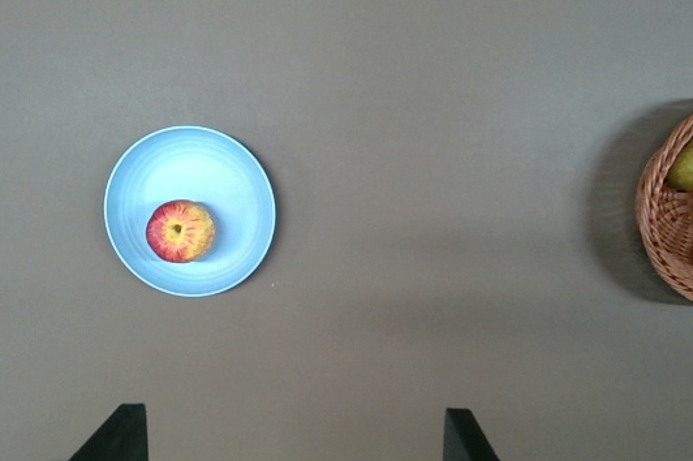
how far left right up down to get on the apple at (179, 232)
(Unit: centimetres)
Left: 15.3 cm, up: 4.3 cm.
Report the distance the apple at (179, 232) lies ahead of the fingertips along the gripper's heading. (Unit: centimetres)
39.2 cm.
